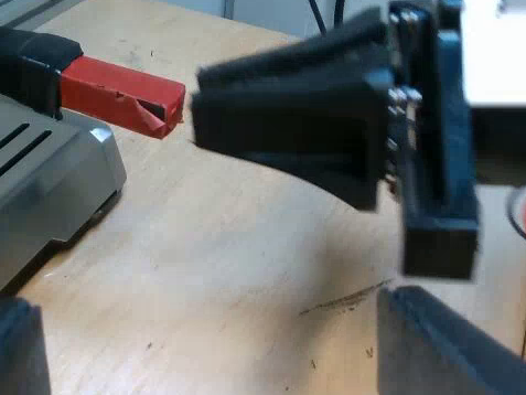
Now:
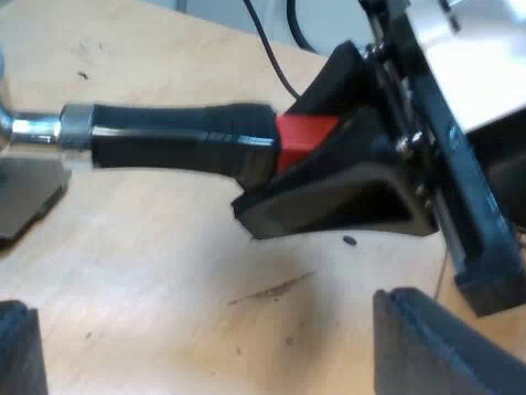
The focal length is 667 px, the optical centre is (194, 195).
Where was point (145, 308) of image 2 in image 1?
[208, 317]
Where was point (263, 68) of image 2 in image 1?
hidden
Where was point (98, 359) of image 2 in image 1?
[160, 371]
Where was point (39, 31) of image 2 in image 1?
[89, 40]
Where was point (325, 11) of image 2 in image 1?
hidden
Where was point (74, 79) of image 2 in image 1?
hidden
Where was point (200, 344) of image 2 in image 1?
[270, 357]
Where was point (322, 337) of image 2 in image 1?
hidden
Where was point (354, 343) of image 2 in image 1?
hidden
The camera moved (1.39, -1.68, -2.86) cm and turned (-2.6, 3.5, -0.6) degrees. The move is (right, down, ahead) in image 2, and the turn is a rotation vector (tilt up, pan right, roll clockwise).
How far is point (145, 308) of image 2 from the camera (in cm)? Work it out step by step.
In image 1: (208, 317)
Lens distortion: small
With the camera's turn undone = (208, 317) rotated by (2.6, -3.5, 0.6) degrees = (166, 286)
Disparity in y = 286 - 308 = -22 px
Pixels from centre = 286 - 195 = 91 px
Depth = (focal length * move down - pixels from centre * move ahead) / disparity = (667 * (-1.68) - 91 * (-2.86)) / (-22) = (-1120.56 - (-260.26)) / (-22) = -860.3 / (-22) = 39.1 cm
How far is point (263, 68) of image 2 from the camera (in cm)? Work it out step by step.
In image 1: hidden, so can't triangulate
Depth: about 61.9 cm
